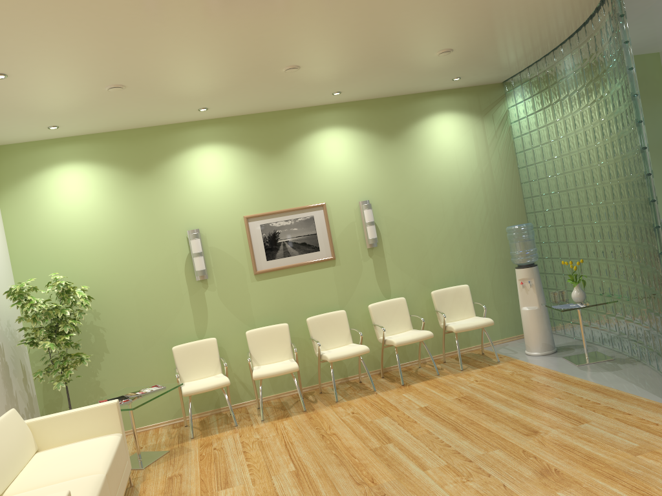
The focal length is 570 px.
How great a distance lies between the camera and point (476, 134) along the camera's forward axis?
7.42 m

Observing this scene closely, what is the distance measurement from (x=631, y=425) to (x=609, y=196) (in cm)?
238

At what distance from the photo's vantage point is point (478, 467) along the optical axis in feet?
13.1

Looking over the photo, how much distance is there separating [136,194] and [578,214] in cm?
496

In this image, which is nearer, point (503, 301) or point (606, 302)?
point (606, 302)

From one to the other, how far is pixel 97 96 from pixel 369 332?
157 inches

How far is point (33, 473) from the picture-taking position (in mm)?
3972

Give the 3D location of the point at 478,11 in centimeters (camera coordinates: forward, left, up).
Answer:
(464, -119, 192)

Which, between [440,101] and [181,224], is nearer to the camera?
[181,224]

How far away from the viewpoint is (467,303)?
7.04 m

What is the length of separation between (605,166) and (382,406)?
3241 mm

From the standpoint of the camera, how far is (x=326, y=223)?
22.7 ft

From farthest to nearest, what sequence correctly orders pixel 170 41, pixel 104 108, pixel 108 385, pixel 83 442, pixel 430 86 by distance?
pixel 430 86
pixel 108 385
pixel 104 108
pixel 83 442
pixel 170 41

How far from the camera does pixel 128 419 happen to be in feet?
20.8

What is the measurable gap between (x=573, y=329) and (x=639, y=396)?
2.27m

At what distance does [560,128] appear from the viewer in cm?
648

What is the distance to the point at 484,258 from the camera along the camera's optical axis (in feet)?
24.3

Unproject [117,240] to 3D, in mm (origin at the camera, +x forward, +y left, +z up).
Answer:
(6363, 2364, 83)

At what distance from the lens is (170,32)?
3.95 metres

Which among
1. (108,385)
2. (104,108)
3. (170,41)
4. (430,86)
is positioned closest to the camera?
(170,41)

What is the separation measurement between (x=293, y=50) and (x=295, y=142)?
213 cm

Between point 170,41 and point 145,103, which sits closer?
point 170,41

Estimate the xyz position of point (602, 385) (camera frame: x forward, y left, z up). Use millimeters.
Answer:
(5182, -2451, -1248)
